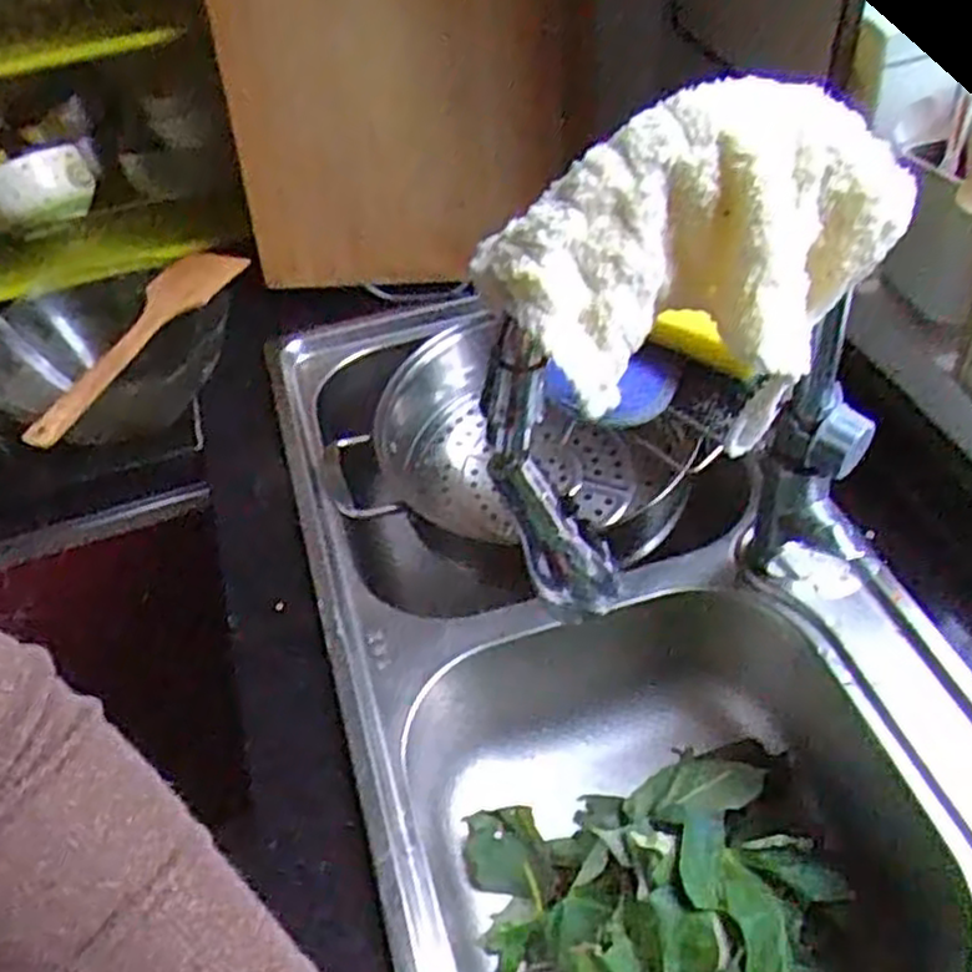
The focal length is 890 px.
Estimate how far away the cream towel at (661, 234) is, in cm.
38.7
